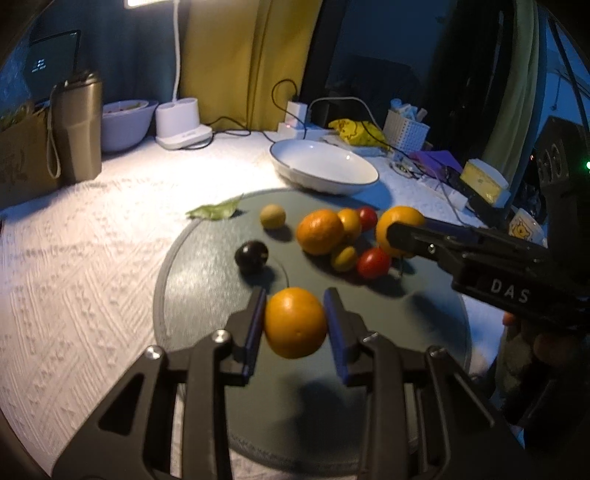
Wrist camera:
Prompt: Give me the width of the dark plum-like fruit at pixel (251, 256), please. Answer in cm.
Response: 3

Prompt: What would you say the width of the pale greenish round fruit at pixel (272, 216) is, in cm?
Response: 3

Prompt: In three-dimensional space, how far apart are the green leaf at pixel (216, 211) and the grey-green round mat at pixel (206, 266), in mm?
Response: 74

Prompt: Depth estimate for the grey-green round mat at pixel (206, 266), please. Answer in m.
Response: 0.18

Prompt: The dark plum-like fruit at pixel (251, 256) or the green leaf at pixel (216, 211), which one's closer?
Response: dark plum-like fruit

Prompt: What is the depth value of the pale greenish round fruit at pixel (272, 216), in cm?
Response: 22

